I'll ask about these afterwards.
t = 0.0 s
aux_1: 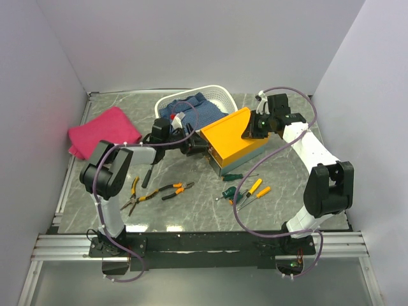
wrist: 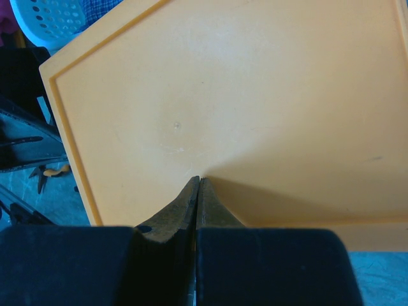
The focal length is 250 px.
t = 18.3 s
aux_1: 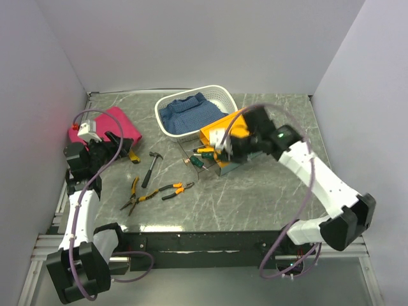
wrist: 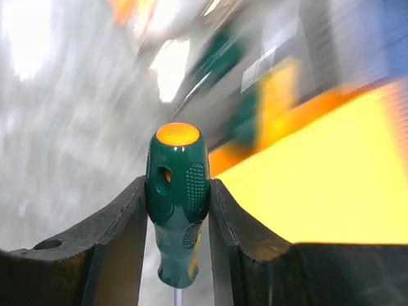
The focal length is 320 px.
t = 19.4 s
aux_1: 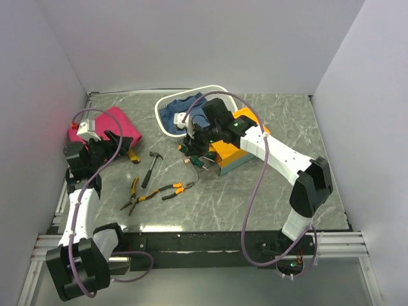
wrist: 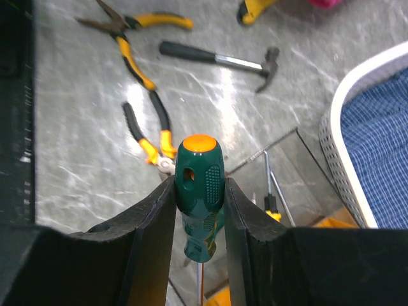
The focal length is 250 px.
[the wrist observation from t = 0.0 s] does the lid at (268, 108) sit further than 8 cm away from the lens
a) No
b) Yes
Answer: b)
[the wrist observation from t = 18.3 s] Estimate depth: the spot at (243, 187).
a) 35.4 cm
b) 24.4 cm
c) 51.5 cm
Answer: b)
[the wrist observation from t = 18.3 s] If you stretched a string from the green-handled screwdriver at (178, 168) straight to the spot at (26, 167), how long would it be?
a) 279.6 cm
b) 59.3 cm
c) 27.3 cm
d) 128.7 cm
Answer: c)
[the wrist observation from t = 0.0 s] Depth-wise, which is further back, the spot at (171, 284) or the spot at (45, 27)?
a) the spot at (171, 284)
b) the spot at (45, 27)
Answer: b)
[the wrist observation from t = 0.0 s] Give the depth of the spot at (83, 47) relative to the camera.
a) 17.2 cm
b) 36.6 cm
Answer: a)
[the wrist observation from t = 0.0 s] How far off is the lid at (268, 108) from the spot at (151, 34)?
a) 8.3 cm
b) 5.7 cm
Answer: a)
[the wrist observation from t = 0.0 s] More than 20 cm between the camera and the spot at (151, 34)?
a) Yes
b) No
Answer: b)
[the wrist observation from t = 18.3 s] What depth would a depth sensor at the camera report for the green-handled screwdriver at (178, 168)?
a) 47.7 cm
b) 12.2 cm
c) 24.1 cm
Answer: b)
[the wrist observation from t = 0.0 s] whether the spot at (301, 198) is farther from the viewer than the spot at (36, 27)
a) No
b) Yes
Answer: a)
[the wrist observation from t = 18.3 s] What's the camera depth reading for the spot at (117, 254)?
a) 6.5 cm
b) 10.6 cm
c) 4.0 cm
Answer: a)
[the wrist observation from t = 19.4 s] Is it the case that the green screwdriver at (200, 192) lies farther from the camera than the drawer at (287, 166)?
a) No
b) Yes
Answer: a)
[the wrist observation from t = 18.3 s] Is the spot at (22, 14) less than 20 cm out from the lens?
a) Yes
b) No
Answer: b)
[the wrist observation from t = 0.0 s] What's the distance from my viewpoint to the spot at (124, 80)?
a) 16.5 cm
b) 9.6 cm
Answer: a)
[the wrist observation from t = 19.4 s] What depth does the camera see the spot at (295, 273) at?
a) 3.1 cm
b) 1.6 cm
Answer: a)
